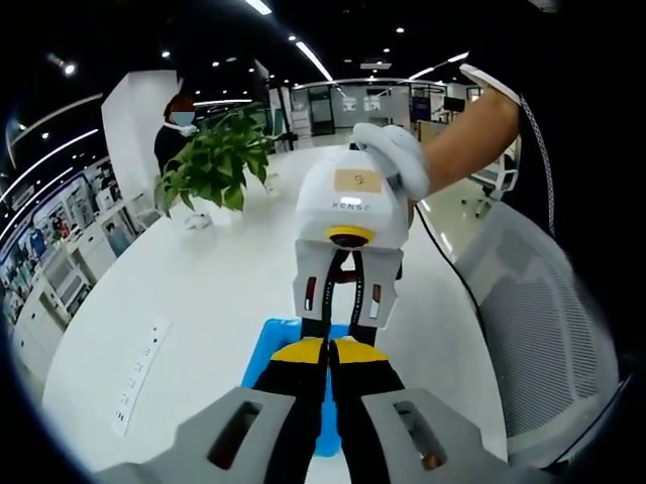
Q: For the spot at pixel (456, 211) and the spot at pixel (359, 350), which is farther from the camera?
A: Of the spot at pixel (456, 211) and the spot at pixel (359, 350), the one farther from the camera is the spot at pixel (456, 211).
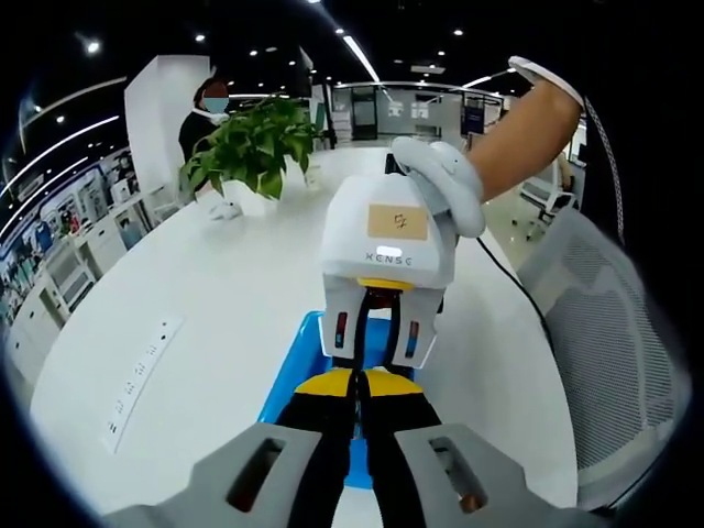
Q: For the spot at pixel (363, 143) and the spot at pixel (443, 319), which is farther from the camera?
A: Of the spot at pixel (363, 143) and the spot at pixel (443, 319), the one farther from the camera is the spot at pixel (363, 143).
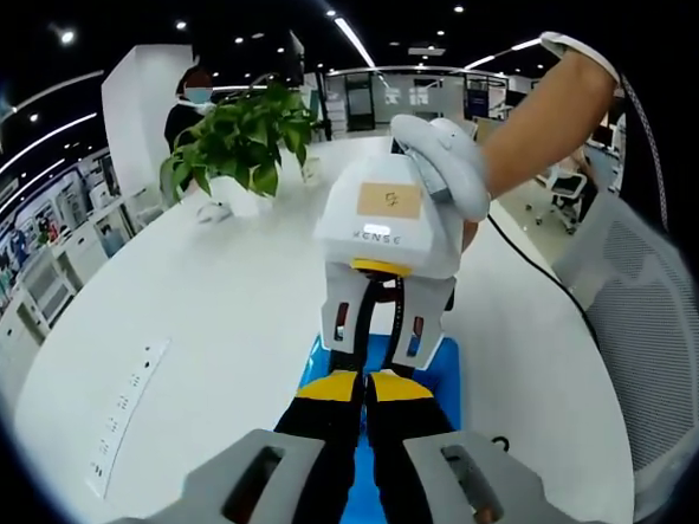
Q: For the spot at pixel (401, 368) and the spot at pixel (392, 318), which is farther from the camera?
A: Of the spot at pixel (401, 368) and the spot at pixel (392, 318), the one farther from the camera is the spot at pixel (392, 318).
